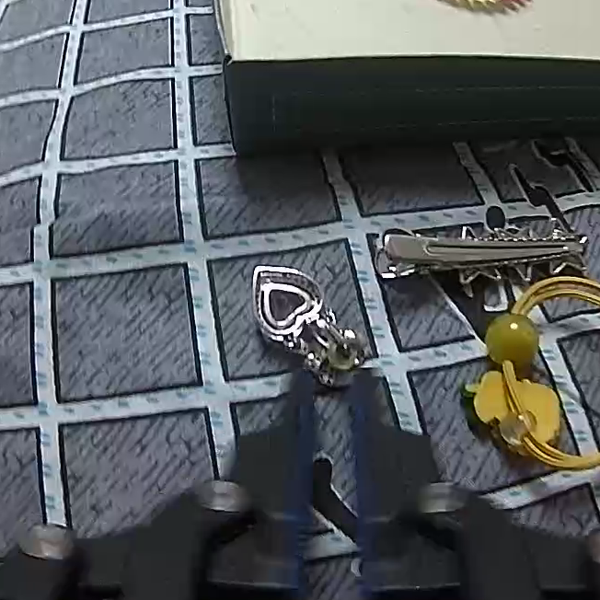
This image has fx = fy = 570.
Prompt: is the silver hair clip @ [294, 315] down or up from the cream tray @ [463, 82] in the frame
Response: down

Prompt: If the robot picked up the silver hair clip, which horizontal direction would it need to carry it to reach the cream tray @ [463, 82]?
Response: right

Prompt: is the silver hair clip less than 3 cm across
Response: yes

